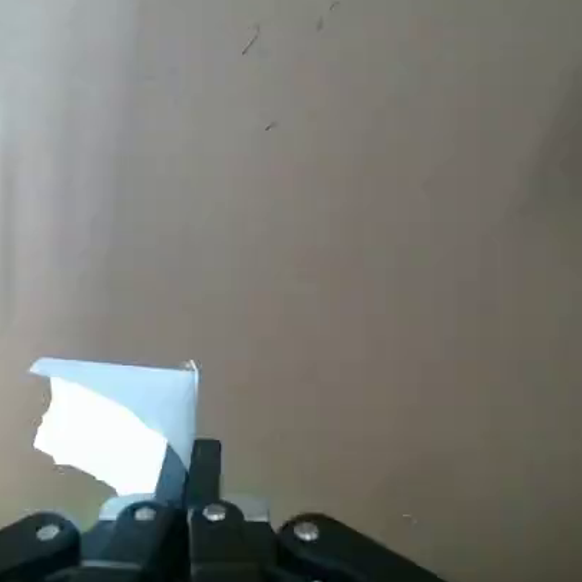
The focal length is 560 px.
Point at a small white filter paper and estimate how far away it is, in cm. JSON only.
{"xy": [115, 414], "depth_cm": 18.7}
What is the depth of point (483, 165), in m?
0.396
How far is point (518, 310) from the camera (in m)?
0.442
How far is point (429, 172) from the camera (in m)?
0.402
